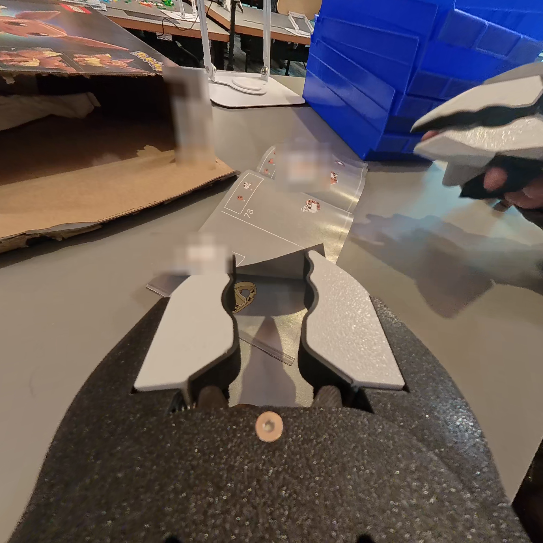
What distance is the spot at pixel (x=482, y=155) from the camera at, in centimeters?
18.0 cm.

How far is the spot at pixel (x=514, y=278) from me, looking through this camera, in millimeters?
283 mm.

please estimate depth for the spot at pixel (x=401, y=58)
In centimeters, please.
29.5 cm.

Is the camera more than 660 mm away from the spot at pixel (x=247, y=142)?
No.

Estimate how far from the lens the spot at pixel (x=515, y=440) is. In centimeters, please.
16.7 cm.

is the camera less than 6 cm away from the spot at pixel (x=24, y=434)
No.

